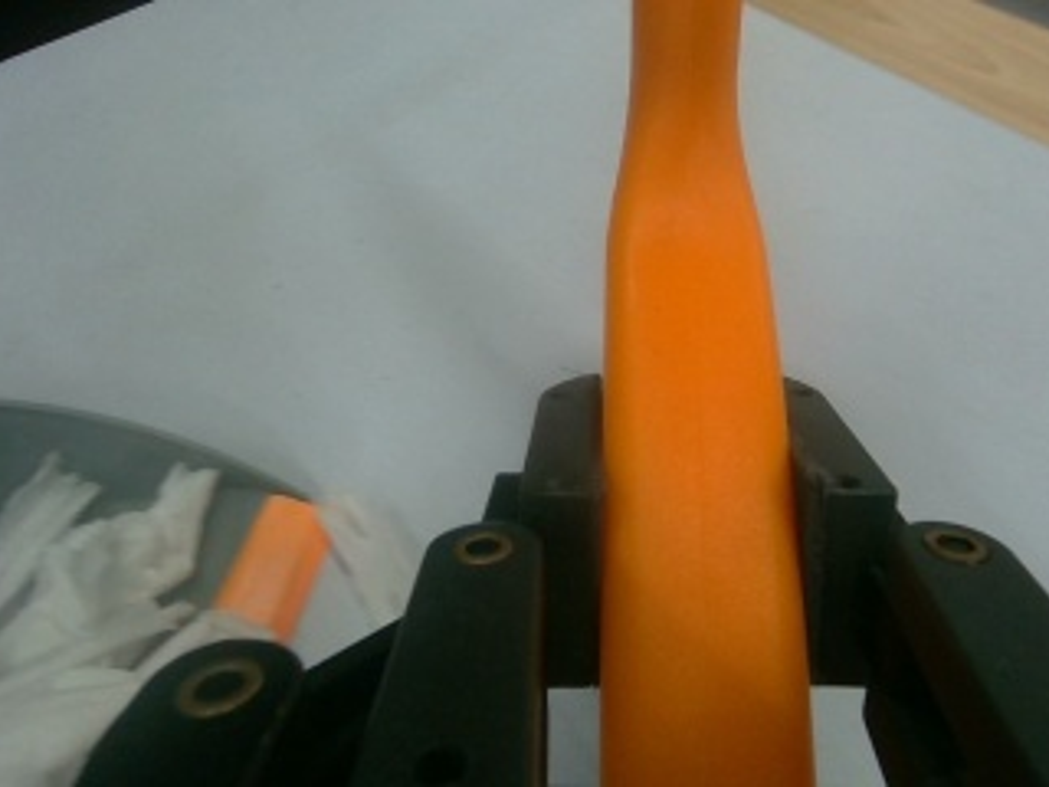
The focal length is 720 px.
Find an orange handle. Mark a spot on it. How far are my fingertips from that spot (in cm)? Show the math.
Where the fingertips would meet: pixel (668, 434), depth ≈ 11.2 cm
Orange handle: pixel (706, 680), depth ≈ 7.3 cm
Forward = object depth − fingertip depth = 7.3 − 11.2 = -3.9 cm
Right of the fingertips ≈ 0.1 cm
Down from the fingertips ≈ 2.3 cm
Total distance = √(forward² + right² + down²) = √((-3.9)² + 0.1² + 2.3²) = 4.5 cm
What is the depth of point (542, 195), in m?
0.231
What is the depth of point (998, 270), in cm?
20.4
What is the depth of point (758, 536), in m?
0.080
